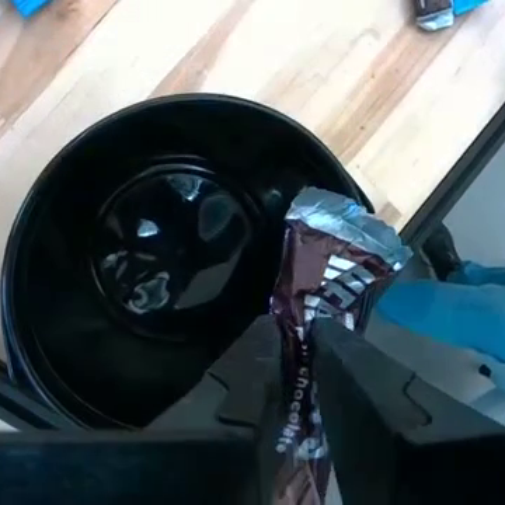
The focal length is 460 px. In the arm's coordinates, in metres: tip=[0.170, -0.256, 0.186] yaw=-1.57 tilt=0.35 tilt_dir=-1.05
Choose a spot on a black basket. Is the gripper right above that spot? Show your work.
Black basket: at (160, 267)
Spot straight below the gripper: (189, 243)
Error right in the picture: about -0.017 m
Error up in the picture: about -0.014 m
Picture right, in the arm's axes = (cos(yaw), sin(yaw)) = (cos(-1.57), sin(-1.57)) = (0.001, -1.000)
Picture up, in the arm's axes = (-sin(yaw), cos(yaw)) = (1.000, 0.001)
Move = error right * picture right + error up * picture up = -0.017 * (0.001, -1.000) + (-0.014) * (1.000, 0.001) = (-0.014, 0.017) m
Goal = tip + move = (0.170, -0.256) + (-0.014, 0.017) = (0.156, -0.239) m
Distance to move = sqrt((-0.014)^2 + 0.017^2) = 0.022 m
Lined up (within 0.02 m)? 0.022 >= 0.02, so no
